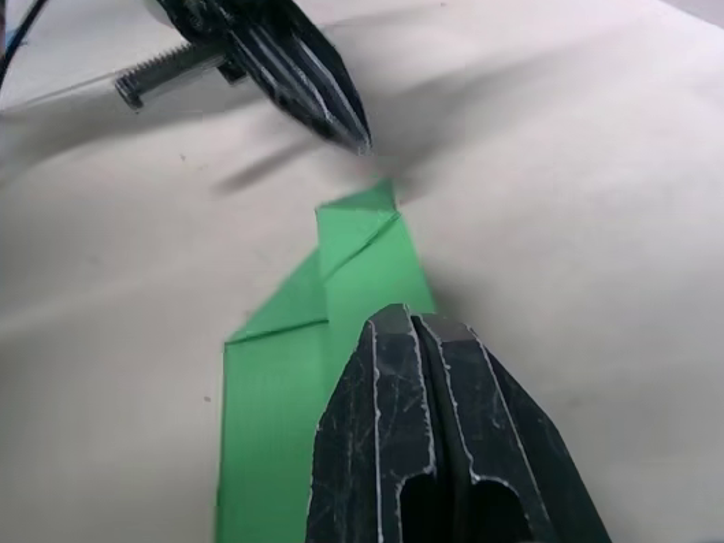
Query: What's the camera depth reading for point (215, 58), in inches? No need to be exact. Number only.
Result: 8
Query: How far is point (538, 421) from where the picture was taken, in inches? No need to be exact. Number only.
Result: 3
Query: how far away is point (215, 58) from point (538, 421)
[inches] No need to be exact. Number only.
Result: 8
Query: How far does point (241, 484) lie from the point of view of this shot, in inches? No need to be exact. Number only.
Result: 6
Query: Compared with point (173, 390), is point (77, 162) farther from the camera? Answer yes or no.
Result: Yes.
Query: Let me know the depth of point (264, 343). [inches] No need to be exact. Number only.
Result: 7
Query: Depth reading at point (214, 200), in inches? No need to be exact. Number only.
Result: 9
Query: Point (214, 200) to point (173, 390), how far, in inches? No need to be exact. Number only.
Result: 4
